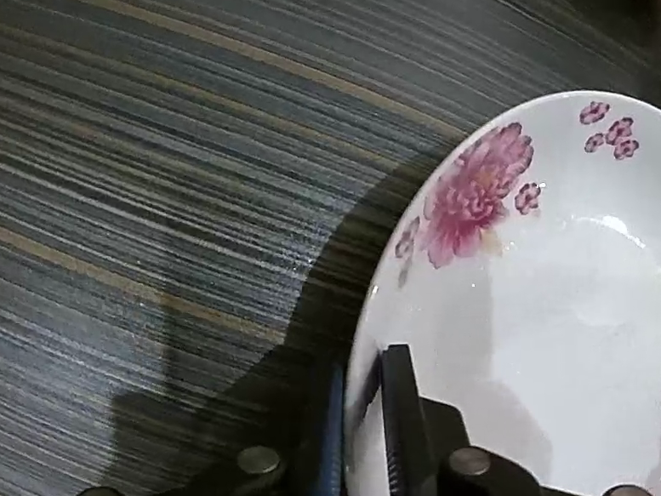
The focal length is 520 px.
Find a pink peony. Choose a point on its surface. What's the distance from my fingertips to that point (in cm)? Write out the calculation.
Where the fingertips would meet: at (360, 352), depth ≈ 13.1 cm
Pink peony: at (466, 196), depth ≈ 14.3 cm
Ahead = object depth − fingertip depth = 14.3 − 13.1 = 1.2 cm
Right of the fingertips ≈ 2.9 cm
Down from the fingertips ≈ -4.0 cm
Total distance = √(ahead² + right² + down²) = √(1.2² + 2.9² + (-4.0)²) = 5.1 cm
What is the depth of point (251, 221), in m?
0.14
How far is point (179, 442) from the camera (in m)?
0.13
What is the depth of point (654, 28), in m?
0.21
